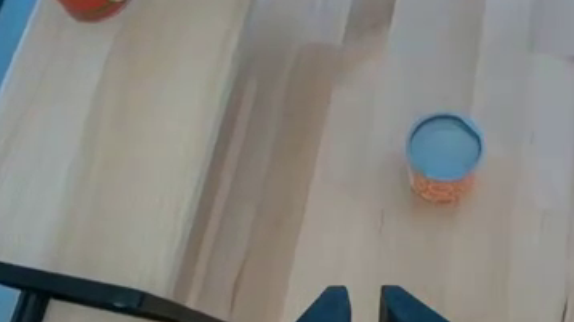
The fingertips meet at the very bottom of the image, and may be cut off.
1. which way to nudge the arm for the can at [444, 140], left or right
Right.
2. From this vantage point, how far off is the can at [444, 140]? Answer in mm.
Around 448 mm.
